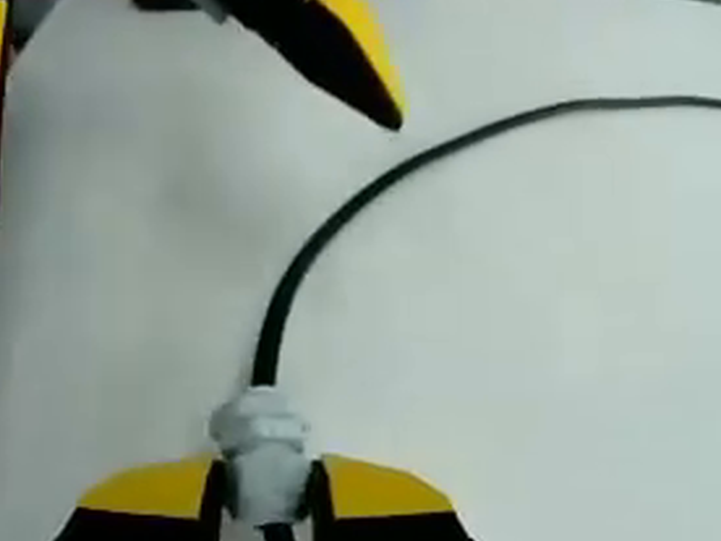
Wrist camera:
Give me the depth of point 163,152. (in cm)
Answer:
24.6 cm
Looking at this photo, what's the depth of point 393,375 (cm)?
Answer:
17.2 cm
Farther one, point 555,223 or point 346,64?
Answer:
Point 555,223
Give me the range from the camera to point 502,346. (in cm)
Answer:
18.3 cm
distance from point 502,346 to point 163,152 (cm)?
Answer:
17.5 cm
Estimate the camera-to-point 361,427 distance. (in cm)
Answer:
15.7 cm
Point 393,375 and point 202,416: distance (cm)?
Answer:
5.9 cm
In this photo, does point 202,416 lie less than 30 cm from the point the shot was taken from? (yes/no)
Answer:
Yes
